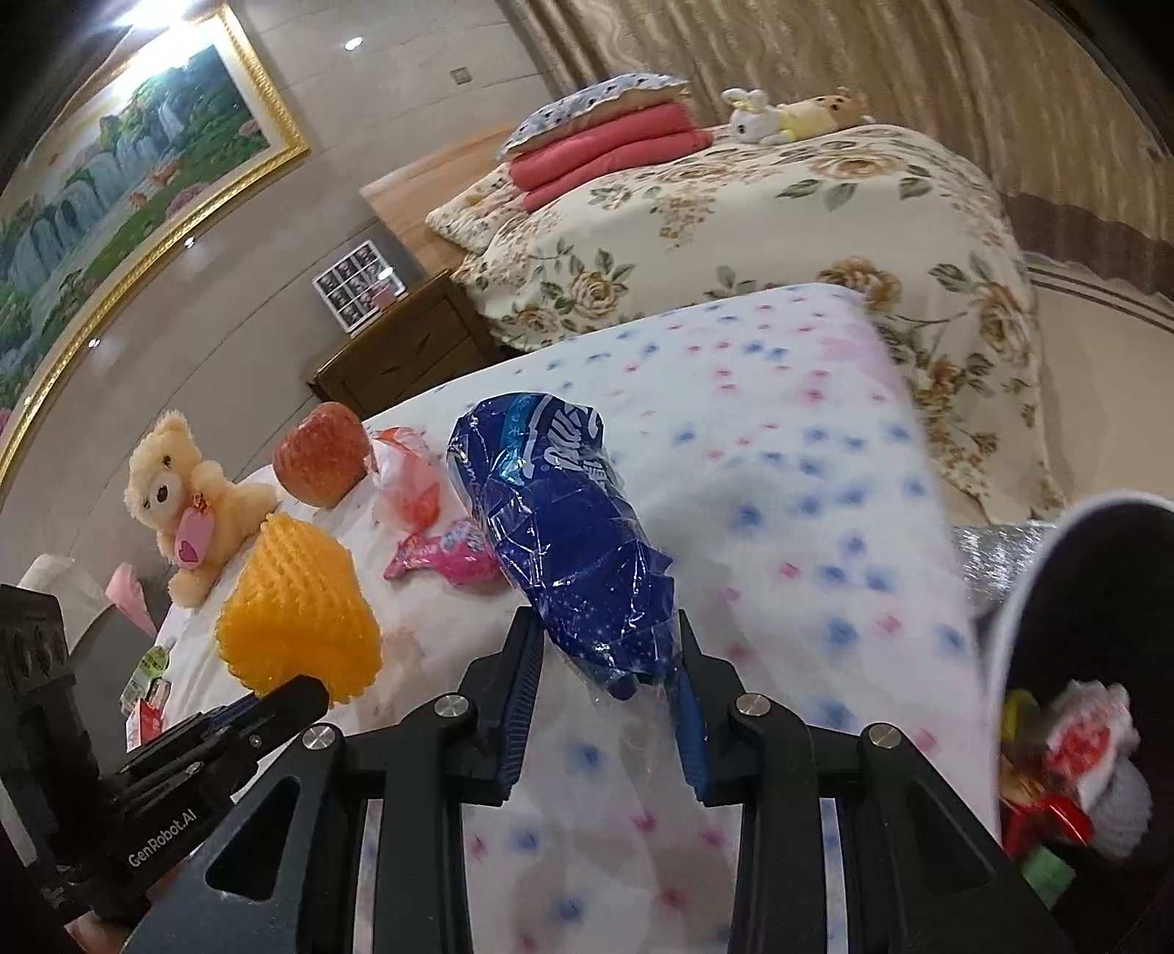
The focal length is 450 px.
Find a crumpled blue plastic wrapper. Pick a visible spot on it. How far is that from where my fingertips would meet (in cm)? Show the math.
Where the fingertips would meet: pixel (600, 628), depth ≈ 12.9 cm
Crumpled blue plastic wrapper: pixel (566, 529), depth ≈ 11.0 cm
Ahead = object depth − fingertip depth = 11.0 − 12.9 = -1.9 cm
Right of the fingertips ≈ -0.9 cm
Down from the fingertips ≈ -3.0 cm
Total distance = √(ahead² + right² + down²) = √((-1.9)² + (-0.9)² + (-3.0)²) = 3.7 cm
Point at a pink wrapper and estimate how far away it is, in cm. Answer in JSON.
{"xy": [441, 555], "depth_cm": 21.3}
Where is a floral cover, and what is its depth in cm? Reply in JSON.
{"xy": [771, 221], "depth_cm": 61.4}
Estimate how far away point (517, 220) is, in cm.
117.7
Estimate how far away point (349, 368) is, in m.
1.097
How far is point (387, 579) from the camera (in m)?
0.234
